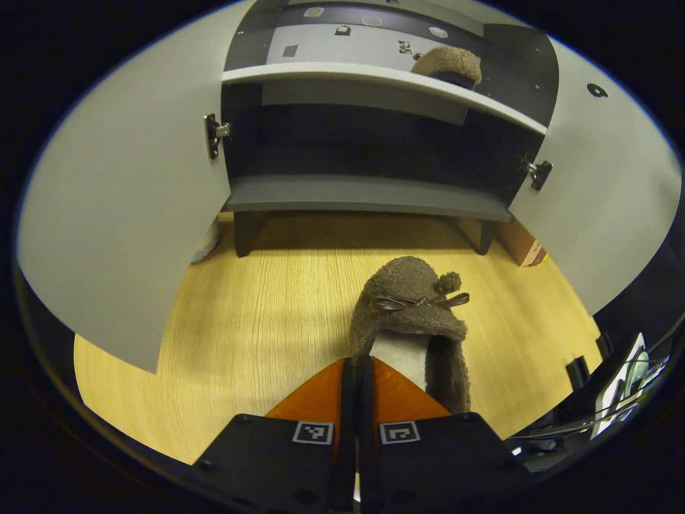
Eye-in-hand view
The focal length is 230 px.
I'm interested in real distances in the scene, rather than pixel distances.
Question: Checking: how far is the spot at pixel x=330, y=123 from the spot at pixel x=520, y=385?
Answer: approx. 71.1 centimetres

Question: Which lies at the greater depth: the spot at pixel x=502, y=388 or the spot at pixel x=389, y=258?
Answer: the spot at pixel x=389, y=258

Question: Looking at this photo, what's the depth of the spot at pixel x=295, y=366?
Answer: approx. 27.0 centimetres

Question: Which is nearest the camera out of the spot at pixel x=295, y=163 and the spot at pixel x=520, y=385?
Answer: the spot at pixel x=520, y=385

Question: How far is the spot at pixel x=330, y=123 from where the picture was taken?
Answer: approx. 45.0 centimetres

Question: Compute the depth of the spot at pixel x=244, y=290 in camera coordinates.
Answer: approx. 35.3 centimetres

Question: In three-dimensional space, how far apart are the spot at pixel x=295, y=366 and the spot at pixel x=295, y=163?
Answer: approx. 39.0 centimetres

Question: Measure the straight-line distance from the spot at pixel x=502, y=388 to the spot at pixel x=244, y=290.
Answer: approx. 46.0 centimetres

